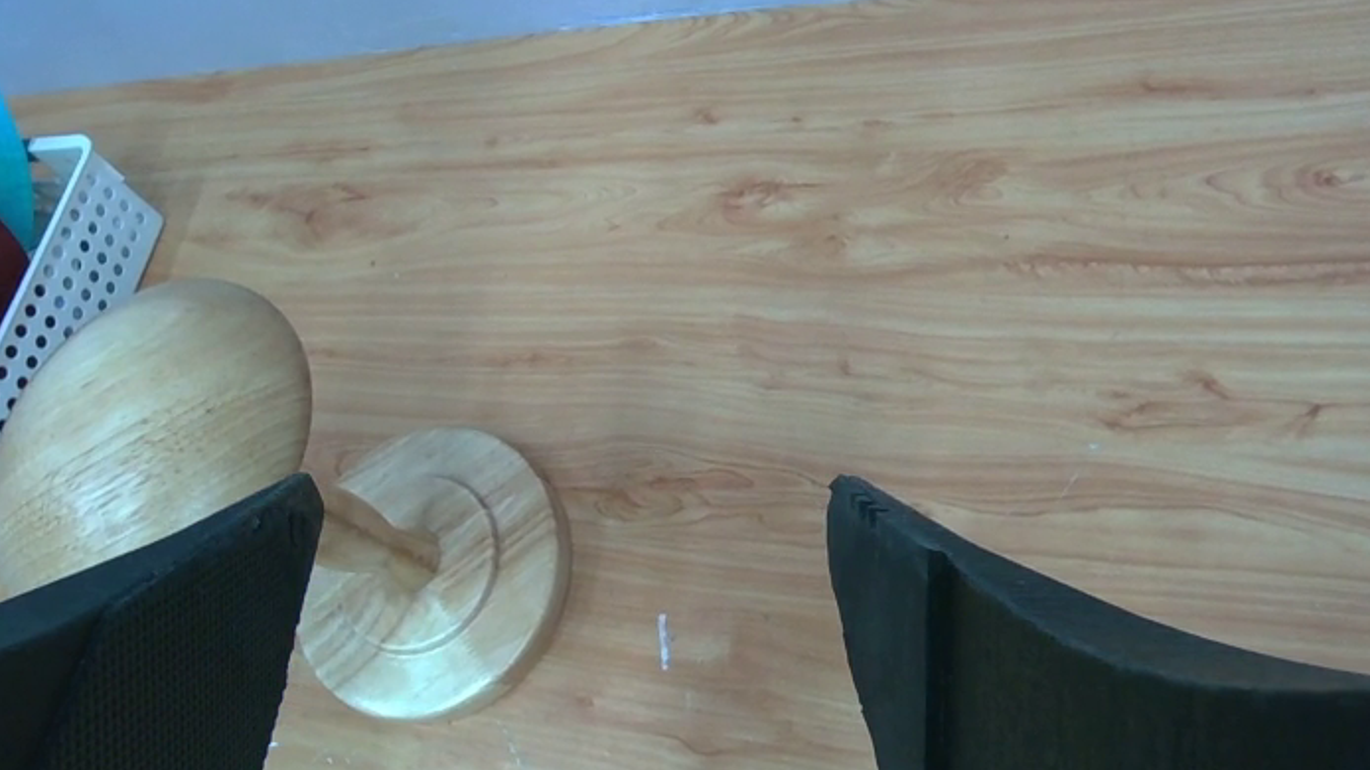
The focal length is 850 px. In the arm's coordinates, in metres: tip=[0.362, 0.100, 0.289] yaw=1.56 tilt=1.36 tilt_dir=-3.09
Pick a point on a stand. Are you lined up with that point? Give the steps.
Stand: at (156, 425)
Where the gripper would land if it went straight down: (772, 703)
Gap right in the image ≈ -0.148 m
Gap up in the image ≈ 0.055 m
Image right, in the arm's axes = (cos(yaw), sin(yaw)) = (cos(1.56), sin(1.56)) = (0.011, 1.000)
Image up, in the arm's axes = (-sin(yaw), cos(yaw)) = (-1.000, 0.011)
Move = gap right × image right + gap up × image up = -0.148 × (0.011, 1.000) + 0.055 × (-1.000, 0.011) = (-0.057, -0.147) m
New position = tip + move = (0.362, 0.100) + (-0.057, -0.147) = (0.305, -0.047) m
Length of the move = √((-0.057)² + (-0.147)²) = 0.158 m
Lined up (within 0.02 m)? 0.158 ≥ 0.02, so no
